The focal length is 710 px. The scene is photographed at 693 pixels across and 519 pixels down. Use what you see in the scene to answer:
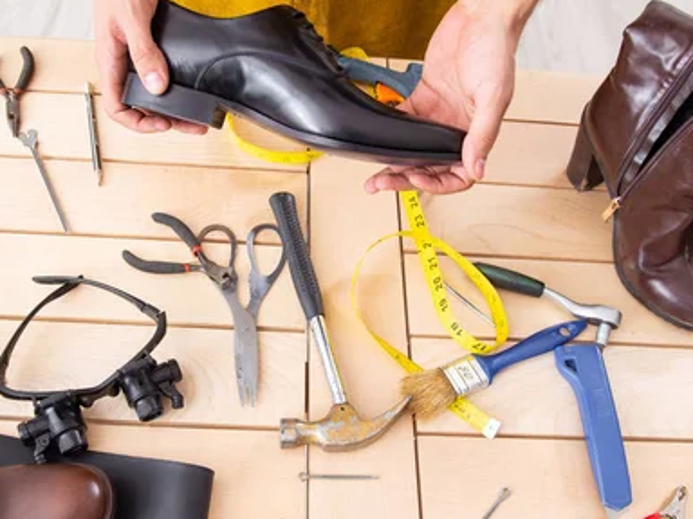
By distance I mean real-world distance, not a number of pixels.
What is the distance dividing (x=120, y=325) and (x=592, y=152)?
0.81 m

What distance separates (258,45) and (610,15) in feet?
6.27

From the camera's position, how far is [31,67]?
126 centimetres

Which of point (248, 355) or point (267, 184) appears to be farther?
point (267, 184)

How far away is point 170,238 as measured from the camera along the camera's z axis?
1.12 meters

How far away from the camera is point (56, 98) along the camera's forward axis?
1255mm

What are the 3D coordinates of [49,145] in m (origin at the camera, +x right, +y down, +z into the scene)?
(-0.51, -0.20, 1.19)

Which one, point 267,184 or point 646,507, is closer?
point 646,507

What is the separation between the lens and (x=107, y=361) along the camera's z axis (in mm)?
995

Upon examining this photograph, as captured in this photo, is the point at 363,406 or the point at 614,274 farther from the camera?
the point at 614,274

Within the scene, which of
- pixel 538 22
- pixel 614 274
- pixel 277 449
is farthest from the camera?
pixel 538 22

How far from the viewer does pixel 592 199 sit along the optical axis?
4.22ft

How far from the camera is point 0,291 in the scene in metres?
1.03

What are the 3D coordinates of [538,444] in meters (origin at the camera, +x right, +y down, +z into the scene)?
(0.26, 0.26, 1.00)

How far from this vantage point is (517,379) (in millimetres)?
1059

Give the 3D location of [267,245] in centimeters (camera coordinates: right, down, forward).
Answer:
(-13, -2, 113)

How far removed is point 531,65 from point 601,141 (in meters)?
1.28

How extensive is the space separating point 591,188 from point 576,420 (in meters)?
0.45

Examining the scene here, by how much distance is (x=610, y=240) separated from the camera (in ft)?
4.07

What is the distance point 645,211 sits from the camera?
44.1 inches

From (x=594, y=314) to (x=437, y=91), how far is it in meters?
0.43

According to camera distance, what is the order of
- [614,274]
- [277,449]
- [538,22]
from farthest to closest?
[538,22] → [614,274] → [277,449]

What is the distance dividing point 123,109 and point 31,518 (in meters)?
0.59
